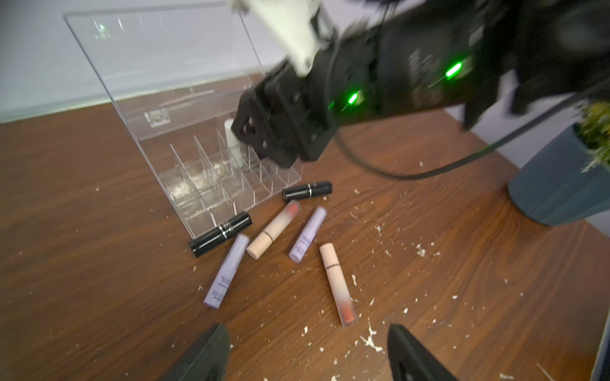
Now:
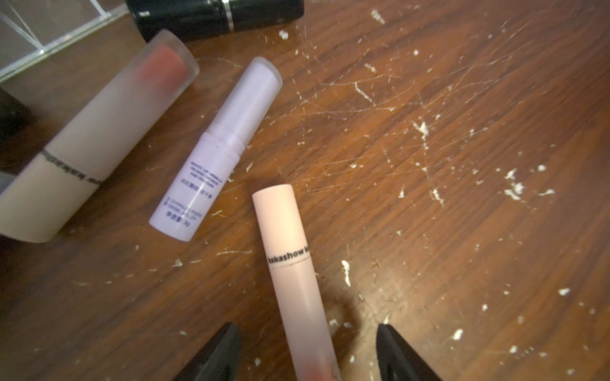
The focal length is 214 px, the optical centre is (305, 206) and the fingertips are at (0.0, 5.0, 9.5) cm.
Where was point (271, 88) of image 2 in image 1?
[323, 214]
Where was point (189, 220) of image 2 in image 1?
[302, 253]
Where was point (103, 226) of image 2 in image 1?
[269, 257]
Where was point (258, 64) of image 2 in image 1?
[319, 207]
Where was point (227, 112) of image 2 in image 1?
[311, 221]
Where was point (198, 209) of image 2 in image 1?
[304, 250]
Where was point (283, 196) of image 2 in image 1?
[330, 246]
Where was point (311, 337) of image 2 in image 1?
[343, 294]
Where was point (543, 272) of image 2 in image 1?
[442, 287]
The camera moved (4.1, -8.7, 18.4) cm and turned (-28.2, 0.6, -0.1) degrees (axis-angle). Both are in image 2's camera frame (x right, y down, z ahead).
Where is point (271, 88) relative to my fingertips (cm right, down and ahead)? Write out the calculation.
Same point in image 1: (323, 214)
Lens distortion: small
With the camera's turn undone = (323, 214) rotated by (28.2, -0.6, 0.1) degrees = (323, 101)
Parallax in x = 323 - 271 = 52 px
Pixels from centre = 323 - 305 = 18 px
Depth = (focal length · move right - pixels from centre · move ahead) / parallax = (214 · 4.1 - 18 · 18.4) / 52 = (877.4 - 331.2) / 52 = 546.2 / 52 = 10.5 cm
Right of the camera ≈ -1.7 cm
Down from the camera ≈ -5.4 cm
From the fingertips = (right, down, depth) - fingertips = (-1.7, -5.4, 10.5) - (0.0, 5.0, 9.5) = (-1.7, -10.4, 1.0) cm
Would closing now pinch that exact spot? no
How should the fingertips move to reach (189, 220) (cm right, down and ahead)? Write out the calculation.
Same point in image 1: (302, 253)
Lens distortion: small
With the camera's turn undone = (302, 253) rotated by (28.2, -0.6, 0.1) degrees = (300, 145)
Parallax in x = 300 - 189 = 111 px
Pixels from centre = 300 - 305 = -5 px
Depth = (focal length · move right - pixels from centre · move ahead) / parallax = (214 · 4.1 - (-5) · 18.4) / 111 = (877.4 - (-92)) / 111 = 969.4 / 111 = 8.7 cm
Right of the camera = (x - centre x) · depth / focal length = (189 - 305) · 8.7 / 214 = -4.7 cm
Down from the camera = (y - centre y) · depth / focal length = (220 - 206) · 8.7 / 214 = 0.6 cm
From the fingertips = (right, down, depth) - fingertips = (-4.7, 0.6, 8.7) - (0.0, 5.0, 9.5) = (-4.7, -4.4, -0.8) cm
Would closing now pinch that exact spot? no
